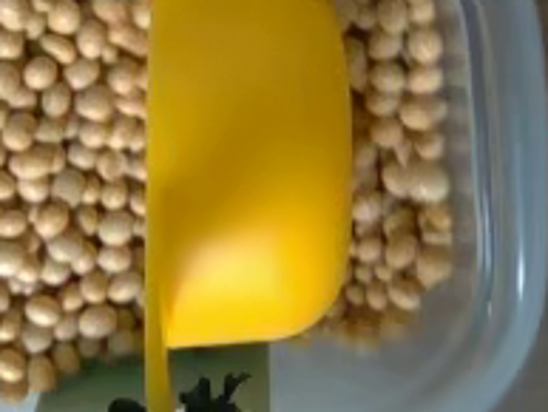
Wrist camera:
What's the distance to the point at (424, 55) from the camera position?
It's 16.4 centimetres away.

the depth at the point at (282, 242)?
Depth: 14.2 centimetres.

How far into the scene is the point at (492, 44), counting from the camera?
I'd say 15.2 centimetres.

Find the depth of the point at (26, 146).
Its depth is about 16.9 centimetres.

What depth does the camera see the point at (396, 103) at?
Maybe 16.9 centimetres.

distance the point at (396, 103) and the point at (234, 92)
approx 4.0 centimetres

Estimate depth: the point at (234, 92).
It's 13.9 centimetres away.

